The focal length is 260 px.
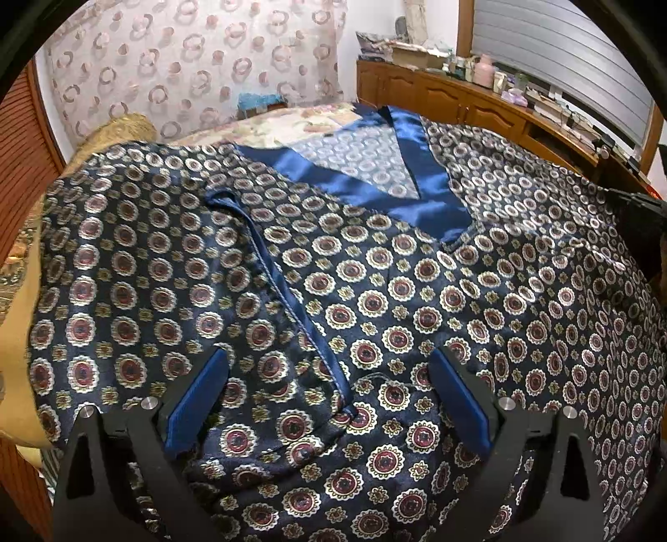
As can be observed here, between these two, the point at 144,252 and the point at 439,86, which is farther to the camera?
the point at 439,86

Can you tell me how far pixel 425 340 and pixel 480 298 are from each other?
4.6 cm

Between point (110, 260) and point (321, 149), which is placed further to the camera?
point (321, 149)

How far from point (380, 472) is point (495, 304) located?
0.109 m

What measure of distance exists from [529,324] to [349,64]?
2311mm

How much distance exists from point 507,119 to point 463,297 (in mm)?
1361

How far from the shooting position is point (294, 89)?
1.553 meters

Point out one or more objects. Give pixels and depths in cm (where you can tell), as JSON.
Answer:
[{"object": "patterned curtain", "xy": [187, 70]}, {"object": "blue-piped hem", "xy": [291, 308], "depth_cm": 12.8}, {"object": "plain blue V-neck band", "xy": [354, 190]}]

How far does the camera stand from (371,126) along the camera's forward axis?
0.950 feet

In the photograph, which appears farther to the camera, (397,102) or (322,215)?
(397,102)

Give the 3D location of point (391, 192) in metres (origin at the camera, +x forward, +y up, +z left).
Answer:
(0.194, 0.070, -0.052)

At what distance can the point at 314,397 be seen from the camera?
97 millimetres

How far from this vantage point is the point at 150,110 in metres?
1.164

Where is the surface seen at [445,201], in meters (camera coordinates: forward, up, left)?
(0.184, 0.063, -0.096)

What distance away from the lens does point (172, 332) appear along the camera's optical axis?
0.359ft

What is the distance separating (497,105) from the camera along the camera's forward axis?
853mm

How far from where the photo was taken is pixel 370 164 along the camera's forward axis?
0.735 feet

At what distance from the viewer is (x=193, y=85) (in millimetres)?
1209
